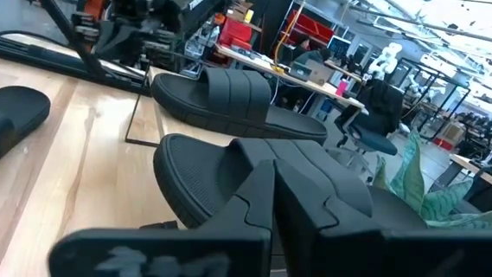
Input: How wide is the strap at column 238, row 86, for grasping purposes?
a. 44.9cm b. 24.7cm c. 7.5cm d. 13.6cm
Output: c
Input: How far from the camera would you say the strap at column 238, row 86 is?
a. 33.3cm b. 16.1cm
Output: a
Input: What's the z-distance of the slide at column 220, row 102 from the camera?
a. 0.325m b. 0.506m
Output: a
